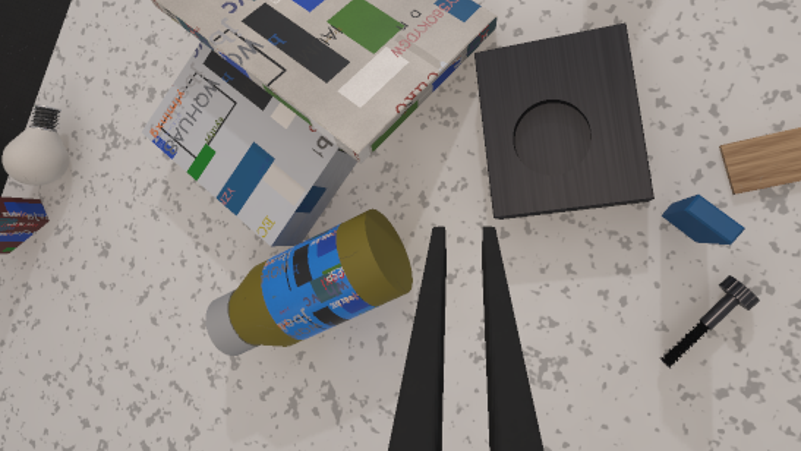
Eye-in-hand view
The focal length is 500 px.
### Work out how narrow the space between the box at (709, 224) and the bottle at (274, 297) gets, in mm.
118 mm

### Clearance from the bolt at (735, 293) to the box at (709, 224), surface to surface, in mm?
17 mm

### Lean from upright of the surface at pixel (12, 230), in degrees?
0°

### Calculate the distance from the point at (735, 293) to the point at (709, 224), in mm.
53 mm

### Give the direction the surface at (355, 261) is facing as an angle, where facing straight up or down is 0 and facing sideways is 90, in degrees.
1°

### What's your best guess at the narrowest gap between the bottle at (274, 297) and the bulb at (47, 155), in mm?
141 mm

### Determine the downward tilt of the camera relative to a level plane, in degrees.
70°

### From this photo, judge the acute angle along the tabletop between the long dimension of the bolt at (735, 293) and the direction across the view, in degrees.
45°

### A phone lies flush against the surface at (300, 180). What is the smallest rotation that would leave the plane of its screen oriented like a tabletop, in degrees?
0°

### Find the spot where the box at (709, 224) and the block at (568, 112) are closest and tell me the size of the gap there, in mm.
8 mm

